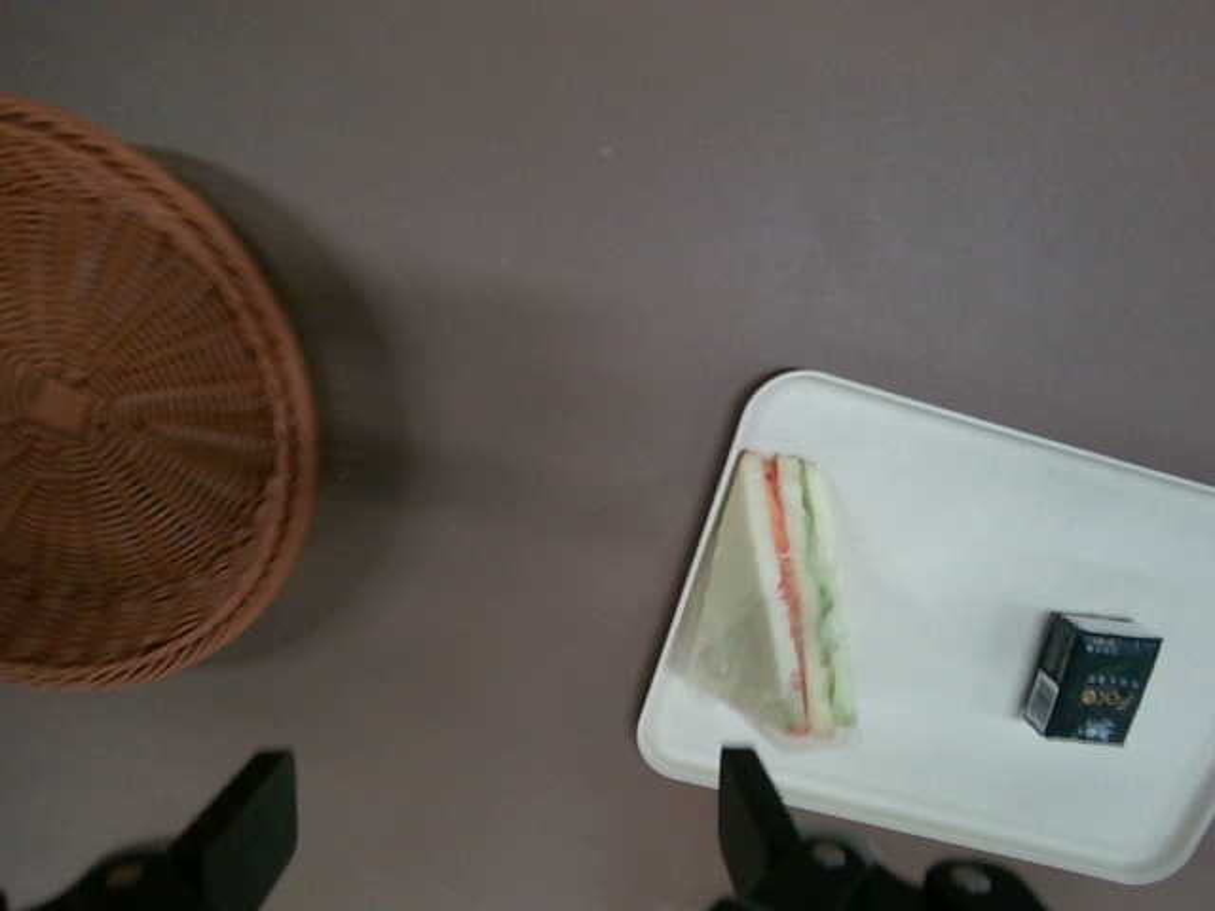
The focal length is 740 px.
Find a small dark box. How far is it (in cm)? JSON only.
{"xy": [1090, 676], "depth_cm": 41.4}
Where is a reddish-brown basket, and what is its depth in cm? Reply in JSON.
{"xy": [116, 494], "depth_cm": 40.4}
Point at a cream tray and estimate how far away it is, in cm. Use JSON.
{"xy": [948, 551], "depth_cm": 42.9}
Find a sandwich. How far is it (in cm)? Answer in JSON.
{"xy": [777, 629], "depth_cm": 35.5}
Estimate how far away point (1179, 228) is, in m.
0.384
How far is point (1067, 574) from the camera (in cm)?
43.3
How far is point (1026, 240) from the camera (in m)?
0.385
